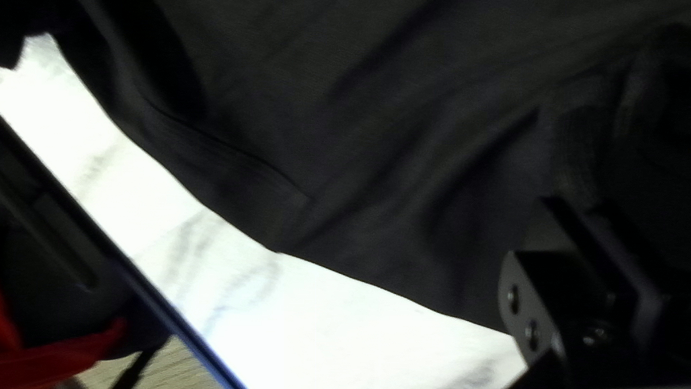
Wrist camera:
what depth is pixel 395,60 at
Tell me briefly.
Roughly 243 millimetres from the viewpoint.
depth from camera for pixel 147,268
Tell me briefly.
354 millimetres, roughly.
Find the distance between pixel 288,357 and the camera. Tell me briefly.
Approximately 353 millimetres.
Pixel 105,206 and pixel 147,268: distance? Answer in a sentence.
I get 39 millimetres.
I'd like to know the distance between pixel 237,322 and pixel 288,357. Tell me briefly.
~32 millimetres
